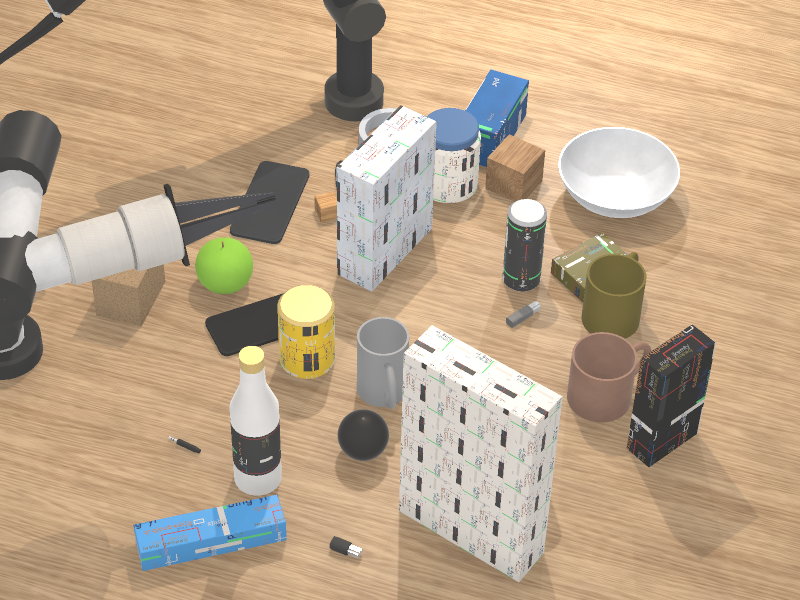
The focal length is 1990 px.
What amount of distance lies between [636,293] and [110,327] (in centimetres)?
70.9

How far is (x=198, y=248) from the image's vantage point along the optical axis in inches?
110.14

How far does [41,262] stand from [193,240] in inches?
7.31

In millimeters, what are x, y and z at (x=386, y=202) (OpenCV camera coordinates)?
(-18, -130, 2658)

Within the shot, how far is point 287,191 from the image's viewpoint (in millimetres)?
2869

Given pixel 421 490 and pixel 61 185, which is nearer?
pixel 421 490

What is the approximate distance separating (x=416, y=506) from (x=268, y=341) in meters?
0.35

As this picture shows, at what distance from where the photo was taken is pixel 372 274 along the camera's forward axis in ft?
8.93

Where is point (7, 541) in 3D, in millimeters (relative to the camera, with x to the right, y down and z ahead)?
(-482, 297, 2444)

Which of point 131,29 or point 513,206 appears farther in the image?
point 131,29

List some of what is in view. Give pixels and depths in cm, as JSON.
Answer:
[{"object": "mug", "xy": [381, 361], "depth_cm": 253.8}]

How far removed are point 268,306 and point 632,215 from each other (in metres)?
0.53

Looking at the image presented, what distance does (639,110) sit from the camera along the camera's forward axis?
3.02 m

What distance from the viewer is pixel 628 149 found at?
2914 millimetres

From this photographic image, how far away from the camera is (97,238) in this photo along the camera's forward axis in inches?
91.16

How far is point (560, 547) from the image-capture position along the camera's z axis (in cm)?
245.3

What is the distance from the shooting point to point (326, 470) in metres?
2.53
